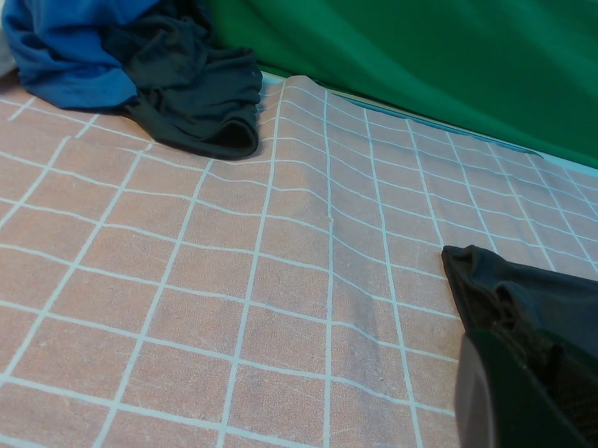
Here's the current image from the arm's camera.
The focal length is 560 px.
i need the depth for the spot at (247,203)
Report lengths in mm. Just the number. Answer: 417
At what distance from the camera does the spot at (208,216) appear? Report lengths in mm. Just the number. Answer: 390
What is the Euclidean distance between the spot at (247,203) and the spot at (226,417)? Report lengths in mm. Just the number. Answer: 186
